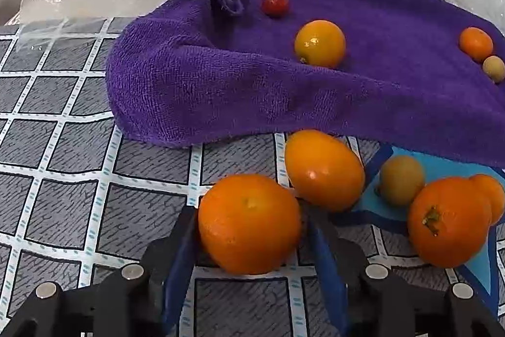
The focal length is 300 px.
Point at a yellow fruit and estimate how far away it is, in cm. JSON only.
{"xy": [401, 183], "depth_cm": 12.8}
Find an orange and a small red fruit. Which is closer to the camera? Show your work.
Orange: at (249, 217), depth ≈ 9.9 cm
Small red fruit: at (273, 3), depth ≈ 22.2 cm
Depths: 9.9 < 22.2
Closer: orange
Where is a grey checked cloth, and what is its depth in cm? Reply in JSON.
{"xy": [16, 183], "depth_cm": 11.7}
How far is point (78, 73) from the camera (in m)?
0.173
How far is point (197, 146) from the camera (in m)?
0.148
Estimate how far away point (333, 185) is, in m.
0.118
